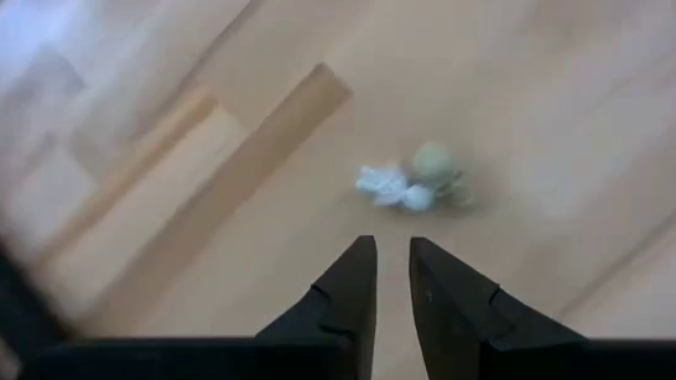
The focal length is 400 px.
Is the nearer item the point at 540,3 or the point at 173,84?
the point at 540,3

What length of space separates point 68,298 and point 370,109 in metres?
0.20

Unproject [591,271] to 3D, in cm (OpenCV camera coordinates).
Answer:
(11.4, 3.7, 17.4)

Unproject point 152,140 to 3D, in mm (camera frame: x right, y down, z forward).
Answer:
(-98, -26, 218)

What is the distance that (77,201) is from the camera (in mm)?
229

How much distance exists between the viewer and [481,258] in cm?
18.4

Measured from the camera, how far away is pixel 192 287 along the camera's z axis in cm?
21.6

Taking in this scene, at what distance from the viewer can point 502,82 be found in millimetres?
179

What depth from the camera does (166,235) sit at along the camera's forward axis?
0.715 feet

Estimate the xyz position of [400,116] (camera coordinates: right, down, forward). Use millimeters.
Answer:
(30, -35, 190)

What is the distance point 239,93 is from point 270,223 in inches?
2.68

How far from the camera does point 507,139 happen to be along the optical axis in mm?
180

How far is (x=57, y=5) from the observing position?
0.745ft

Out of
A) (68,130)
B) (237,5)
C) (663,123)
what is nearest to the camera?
(663,123)

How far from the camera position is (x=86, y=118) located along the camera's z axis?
0.741 feet

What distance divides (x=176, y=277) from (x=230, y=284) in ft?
0.10

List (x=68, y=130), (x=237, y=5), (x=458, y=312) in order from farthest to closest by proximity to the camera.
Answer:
1. (x=68, y=130)
2. (x=237, y=5)
3. (x=458, y=312)

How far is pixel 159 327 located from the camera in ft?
0.72

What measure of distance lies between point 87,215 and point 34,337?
0.224ft

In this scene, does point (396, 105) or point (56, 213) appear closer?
point (396, 105)

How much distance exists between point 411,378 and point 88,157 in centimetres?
20.7

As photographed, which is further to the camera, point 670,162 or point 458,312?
point 670,162

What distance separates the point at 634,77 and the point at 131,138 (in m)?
0.25
